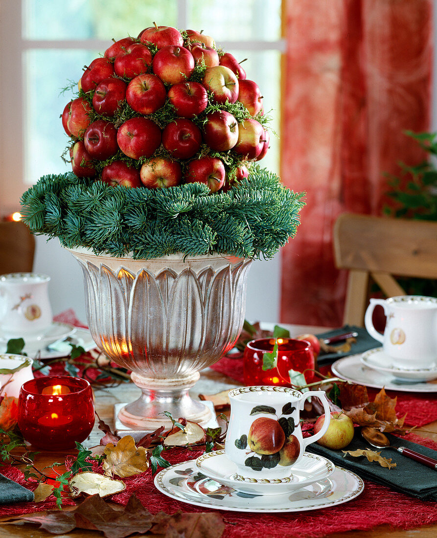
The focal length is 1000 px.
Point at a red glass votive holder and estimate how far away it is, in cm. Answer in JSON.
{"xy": [56, 412], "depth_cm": 117.3}
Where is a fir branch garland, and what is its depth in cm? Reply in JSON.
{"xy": [165, 215], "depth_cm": 116.1}
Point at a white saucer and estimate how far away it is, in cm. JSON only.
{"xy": [241, 501], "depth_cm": 102.8}
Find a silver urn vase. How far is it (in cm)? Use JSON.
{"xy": [164, 325], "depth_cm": 122.8}
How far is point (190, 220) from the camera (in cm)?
116.9
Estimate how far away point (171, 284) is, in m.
1.22
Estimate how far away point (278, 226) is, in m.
1.23
